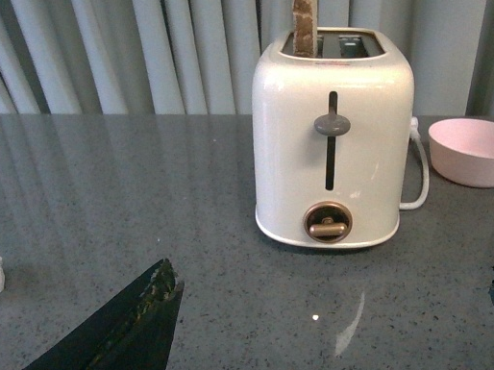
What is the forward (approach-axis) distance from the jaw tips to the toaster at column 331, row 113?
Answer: 6.9 in
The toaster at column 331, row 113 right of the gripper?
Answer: yes
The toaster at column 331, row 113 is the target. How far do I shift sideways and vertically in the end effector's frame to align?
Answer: 0.7 in to the right, then 0.9 in down
